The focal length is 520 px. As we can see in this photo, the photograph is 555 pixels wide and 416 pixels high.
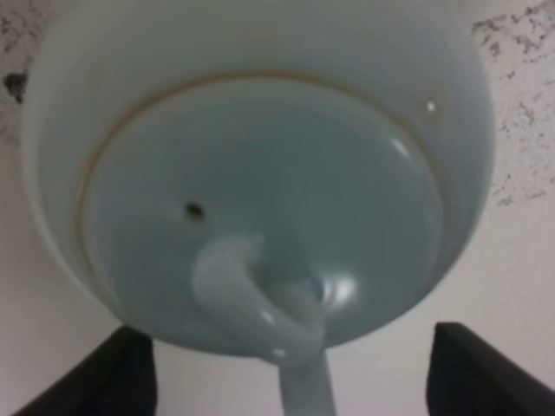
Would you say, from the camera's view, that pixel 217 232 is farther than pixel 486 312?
No

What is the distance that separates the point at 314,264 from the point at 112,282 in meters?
0.028

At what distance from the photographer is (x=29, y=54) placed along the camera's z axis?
128 millimetres

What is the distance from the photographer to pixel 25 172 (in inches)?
5.89

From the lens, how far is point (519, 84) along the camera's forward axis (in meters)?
0.136

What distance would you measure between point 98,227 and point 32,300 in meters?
0.133

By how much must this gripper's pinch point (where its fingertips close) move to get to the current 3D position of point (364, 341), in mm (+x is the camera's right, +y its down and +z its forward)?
(28, 19, 77)

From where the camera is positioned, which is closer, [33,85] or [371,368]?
[33,85]

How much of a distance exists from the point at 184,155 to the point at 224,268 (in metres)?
0.014

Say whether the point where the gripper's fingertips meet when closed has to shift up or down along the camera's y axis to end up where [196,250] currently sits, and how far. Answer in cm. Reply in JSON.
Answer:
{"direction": "up", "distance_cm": 2.5}

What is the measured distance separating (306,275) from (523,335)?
164mm

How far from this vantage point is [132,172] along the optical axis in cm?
6.3

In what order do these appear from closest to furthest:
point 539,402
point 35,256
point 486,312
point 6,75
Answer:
point 539,402 < point 6,75 < point 35,256 < point 486,312

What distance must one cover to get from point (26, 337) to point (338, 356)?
0.381 ft

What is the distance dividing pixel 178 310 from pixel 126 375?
0.038 metres

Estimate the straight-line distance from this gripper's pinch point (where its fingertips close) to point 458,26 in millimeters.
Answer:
84

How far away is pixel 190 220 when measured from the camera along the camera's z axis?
0.063 m

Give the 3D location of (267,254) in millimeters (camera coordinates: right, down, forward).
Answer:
(-2, 5, 65)

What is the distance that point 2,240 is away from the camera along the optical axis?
0.165 metres

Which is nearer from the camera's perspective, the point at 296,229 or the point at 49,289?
the point at 296,229

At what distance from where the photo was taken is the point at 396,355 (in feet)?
0.678

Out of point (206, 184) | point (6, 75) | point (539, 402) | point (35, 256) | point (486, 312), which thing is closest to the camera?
point (206, 184)

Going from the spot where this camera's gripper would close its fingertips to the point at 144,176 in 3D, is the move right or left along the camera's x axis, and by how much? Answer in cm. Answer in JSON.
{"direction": "left", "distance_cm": 2.0}

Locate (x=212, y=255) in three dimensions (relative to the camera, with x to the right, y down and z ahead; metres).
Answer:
(-0.009, 0.005, 0.064)

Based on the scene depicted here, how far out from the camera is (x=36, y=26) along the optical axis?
0.124 metres

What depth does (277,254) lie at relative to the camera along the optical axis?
0.065 meters

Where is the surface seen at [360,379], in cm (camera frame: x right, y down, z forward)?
(3.2, 6.8, 21.6)
